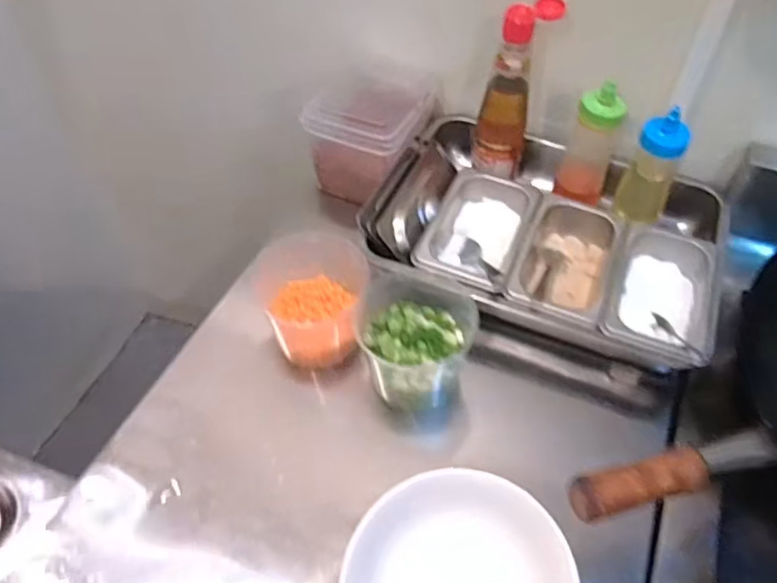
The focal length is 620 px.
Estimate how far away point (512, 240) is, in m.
0.72
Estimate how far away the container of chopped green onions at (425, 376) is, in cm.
63.6
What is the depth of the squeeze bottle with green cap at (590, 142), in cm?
74.1
